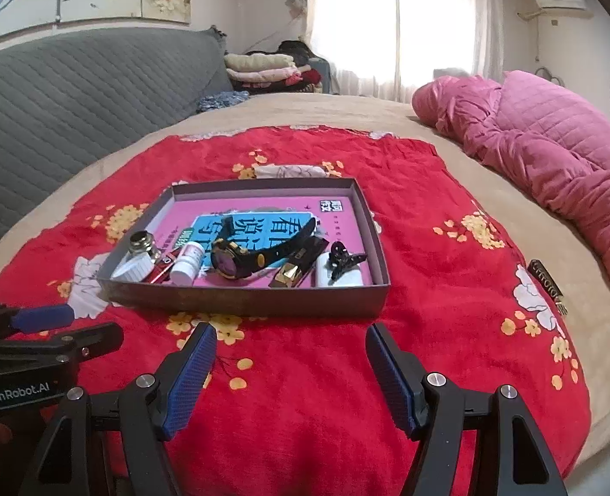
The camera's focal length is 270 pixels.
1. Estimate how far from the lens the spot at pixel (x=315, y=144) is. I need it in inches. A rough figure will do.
Estimated at 24 in.
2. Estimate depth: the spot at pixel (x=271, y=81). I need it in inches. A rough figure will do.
Depth: 65 in.
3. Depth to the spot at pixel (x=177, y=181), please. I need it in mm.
Close to 454 mm.
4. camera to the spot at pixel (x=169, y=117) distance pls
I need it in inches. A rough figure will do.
Close to 41 in.
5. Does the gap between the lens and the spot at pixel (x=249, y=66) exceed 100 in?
no
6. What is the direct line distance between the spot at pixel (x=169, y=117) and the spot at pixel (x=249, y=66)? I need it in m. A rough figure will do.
Around 0.92 m.
